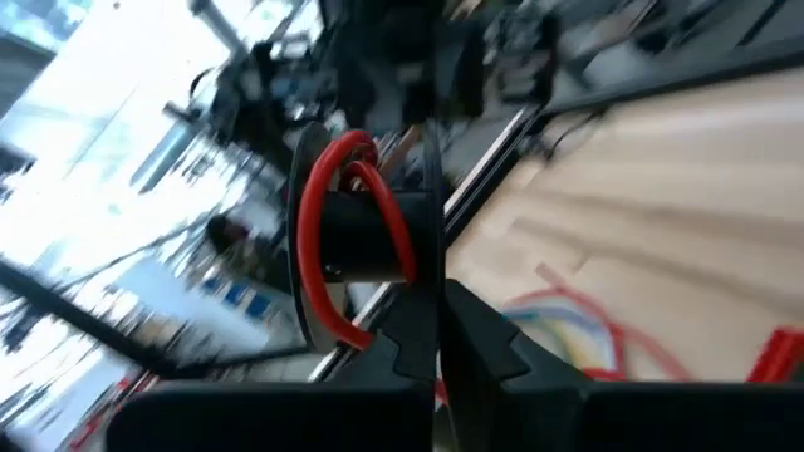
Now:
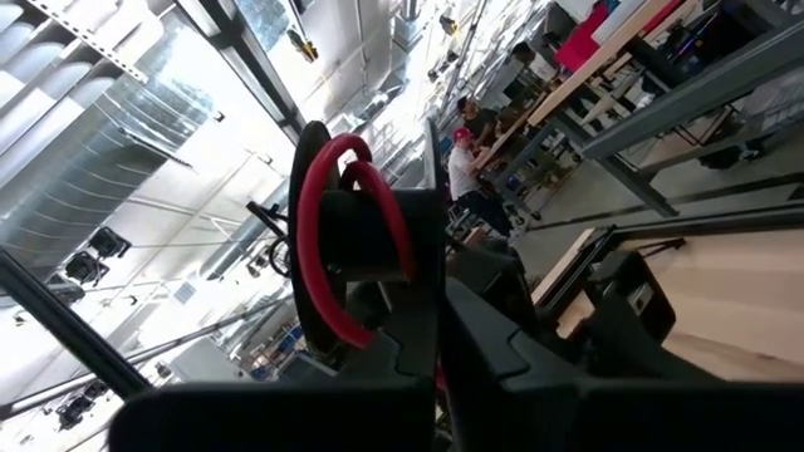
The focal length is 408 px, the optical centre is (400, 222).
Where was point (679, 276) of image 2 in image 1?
[599, 146]
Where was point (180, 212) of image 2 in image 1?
[90, 124]
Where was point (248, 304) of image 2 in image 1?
[188, 218]
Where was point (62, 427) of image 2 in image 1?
[9, 350]
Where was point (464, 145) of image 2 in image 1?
hidden
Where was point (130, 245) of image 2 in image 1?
[33, 162]
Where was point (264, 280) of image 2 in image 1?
[203, 190]
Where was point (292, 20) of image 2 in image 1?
out of view
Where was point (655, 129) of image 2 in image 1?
[595, 10]
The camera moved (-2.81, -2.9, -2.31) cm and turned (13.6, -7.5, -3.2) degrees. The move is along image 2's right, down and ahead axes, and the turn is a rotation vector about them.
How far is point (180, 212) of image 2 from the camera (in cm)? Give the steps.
In image 1: (90, 124)
Lens distortion: small
Corrected for the turn = (90, 124) rotated by (-13.6, 7.5, 3.2) degrees = (177, 213)
Shift in x = 177 - 180 = -3 px, too small to triangulate
Depth by eye ~ 393.8 cm
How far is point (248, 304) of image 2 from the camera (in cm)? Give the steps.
In image 1: (188, 218)
Lens distortion: small
Corrected for the turn = (188, 218) rotated by (-13.6, 7.5, 3.2) degrees = (246, 304)
Shift in x = 246 - 248 = -2 px, too small to triangulate
Depth by eye ~ 521.4 cm
